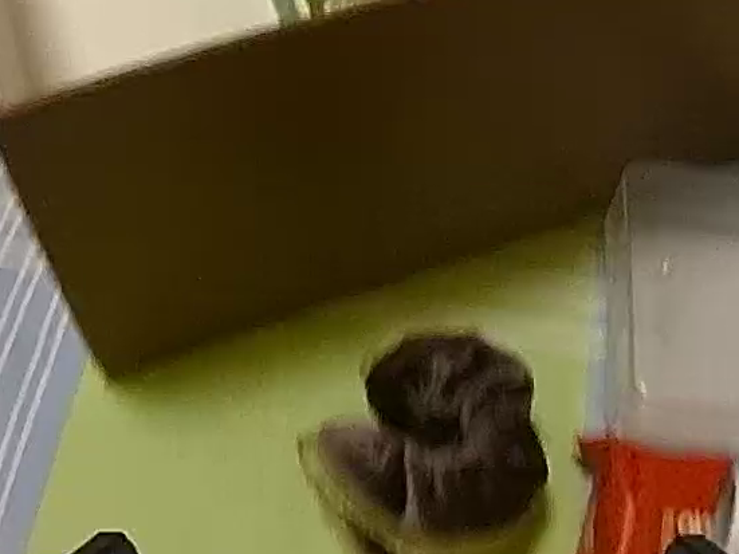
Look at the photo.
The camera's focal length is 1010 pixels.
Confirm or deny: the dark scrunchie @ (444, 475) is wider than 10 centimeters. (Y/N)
N
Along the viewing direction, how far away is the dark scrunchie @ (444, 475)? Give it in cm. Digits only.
23.3
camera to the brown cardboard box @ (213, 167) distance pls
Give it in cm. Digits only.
21.9
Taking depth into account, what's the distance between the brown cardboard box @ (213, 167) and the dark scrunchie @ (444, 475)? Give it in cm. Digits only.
8.8
